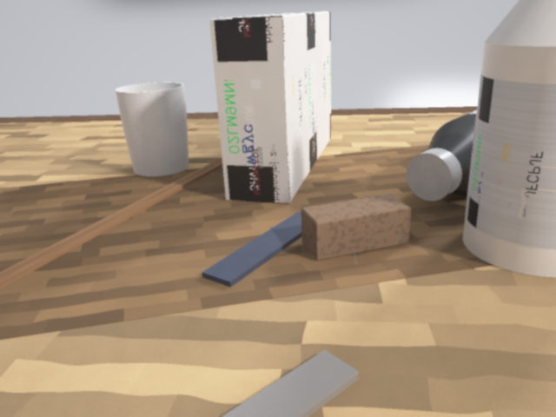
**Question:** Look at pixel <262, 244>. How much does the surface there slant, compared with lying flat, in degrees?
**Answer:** About 0°.

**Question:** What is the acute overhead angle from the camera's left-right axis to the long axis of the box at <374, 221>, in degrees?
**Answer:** About 18°.

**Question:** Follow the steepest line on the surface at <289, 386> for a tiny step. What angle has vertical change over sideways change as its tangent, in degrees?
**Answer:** About 0°.

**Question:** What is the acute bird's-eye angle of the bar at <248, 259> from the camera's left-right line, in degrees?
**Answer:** About 55°.

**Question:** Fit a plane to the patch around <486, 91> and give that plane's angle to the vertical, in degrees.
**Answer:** About 0°.

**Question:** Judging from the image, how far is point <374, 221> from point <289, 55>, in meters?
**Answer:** About 0.13 m.

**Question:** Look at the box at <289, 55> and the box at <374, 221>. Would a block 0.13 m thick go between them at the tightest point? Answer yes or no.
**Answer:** No.

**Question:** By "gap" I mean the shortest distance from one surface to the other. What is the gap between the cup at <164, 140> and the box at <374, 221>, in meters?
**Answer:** About 0.17 m.

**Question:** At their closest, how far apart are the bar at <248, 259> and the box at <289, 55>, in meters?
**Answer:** About 0.02 m.

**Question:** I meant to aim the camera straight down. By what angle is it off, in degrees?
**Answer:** About 68°.

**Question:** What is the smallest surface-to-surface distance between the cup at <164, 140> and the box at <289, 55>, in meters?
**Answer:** About 0.06 m.

